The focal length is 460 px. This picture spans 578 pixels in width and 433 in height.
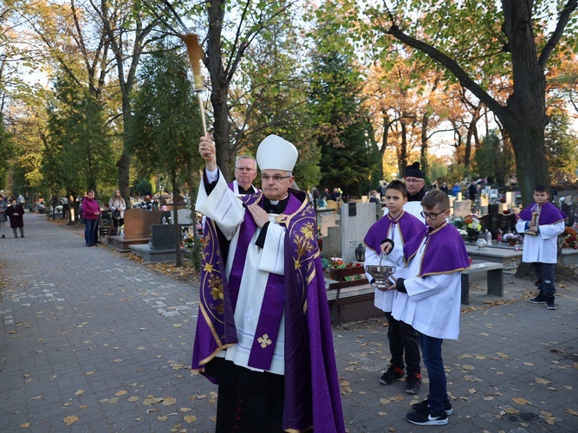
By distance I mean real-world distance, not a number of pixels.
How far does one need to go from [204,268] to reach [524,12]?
9577 mm

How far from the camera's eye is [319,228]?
15.0m

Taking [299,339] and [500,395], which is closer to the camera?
[299,339]

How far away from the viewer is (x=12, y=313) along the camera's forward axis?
7779mm

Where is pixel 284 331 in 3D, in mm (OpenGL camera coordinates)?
(-26, -688, -2760)

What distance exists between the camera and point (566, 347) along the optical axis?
584 centimetres

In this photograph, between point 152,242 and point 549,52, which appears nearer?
point 549,52

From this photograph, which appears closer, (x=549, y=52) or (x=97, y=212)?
(x=549, y=52)

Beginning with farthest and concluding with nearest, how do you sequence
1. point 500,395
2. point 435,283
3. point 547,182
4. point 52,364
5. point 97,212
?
1. point 97,212
2. point 547,182
3. point 52,364
4. point 500,395
5. point 435,283

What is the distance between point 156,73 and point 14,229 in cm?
1540

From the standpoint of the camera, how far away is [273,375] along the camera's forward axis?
2.82 m

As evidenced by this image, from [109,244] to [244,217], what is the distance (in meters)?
16.4

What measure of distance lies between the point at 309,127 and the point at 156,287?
7.58 metres

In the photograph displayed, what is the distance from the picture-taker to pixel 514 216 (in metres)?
14.5

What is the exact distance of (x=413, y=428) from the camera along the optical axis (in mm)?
3848

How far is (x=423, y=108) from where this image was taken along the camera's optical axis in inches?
1504

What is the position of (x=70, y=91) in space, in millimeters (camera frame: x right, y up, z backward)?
(-12293, 7049, -25610)

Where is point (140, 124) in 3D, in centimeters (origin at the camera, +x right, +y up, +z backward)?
(-371, 231, -1144)

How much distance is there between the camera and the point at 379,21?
11.5 meters

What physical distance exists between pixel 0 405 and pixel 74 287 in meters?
5.90

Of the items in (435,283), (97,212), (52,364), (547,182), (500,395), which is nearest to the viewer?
(435,283)

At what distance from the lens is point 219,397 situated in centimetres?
297

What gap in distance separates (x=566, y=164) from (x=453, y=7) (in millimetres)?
29228
